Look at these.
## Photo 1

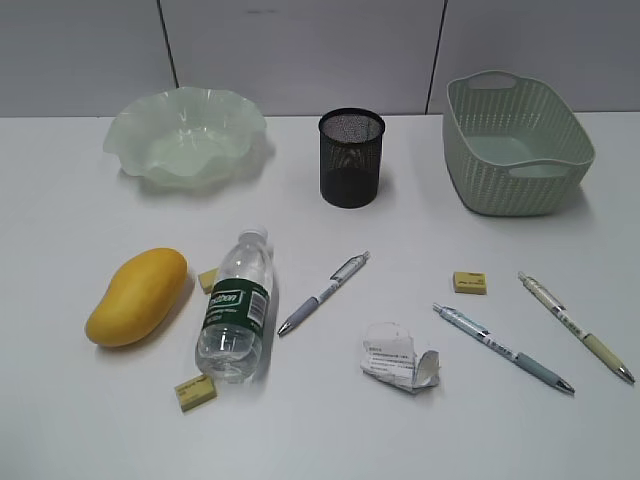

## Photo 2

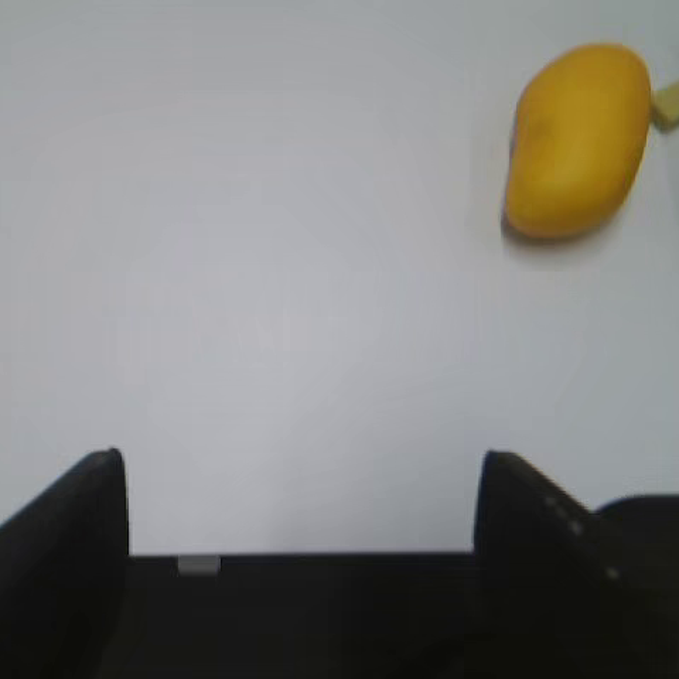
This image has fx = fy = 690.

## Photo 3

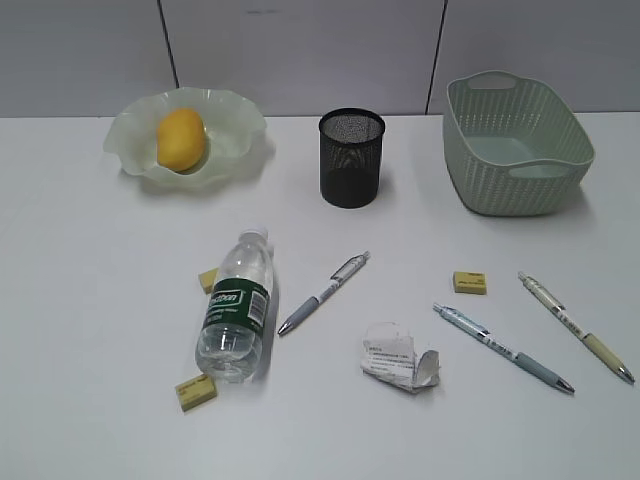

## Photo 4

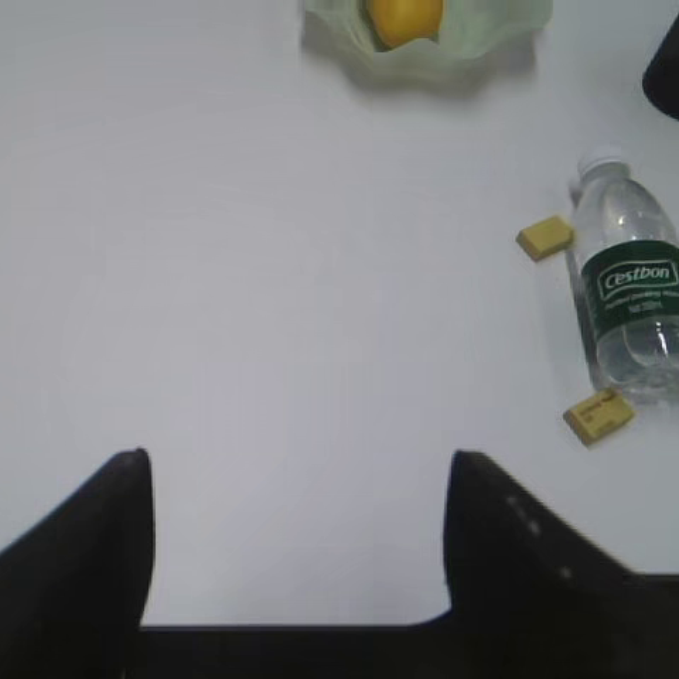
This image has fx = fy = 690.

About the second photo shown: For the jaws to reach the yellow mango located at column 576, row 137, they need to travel 13.6 cm right, 3.2 cm up and 24.2 cm forward.
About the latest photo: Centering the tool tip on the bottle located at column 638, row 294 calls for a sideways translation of 19.5 cm right.
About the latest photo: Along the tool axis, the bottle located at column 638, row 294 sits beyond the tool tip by 27.2 cm.
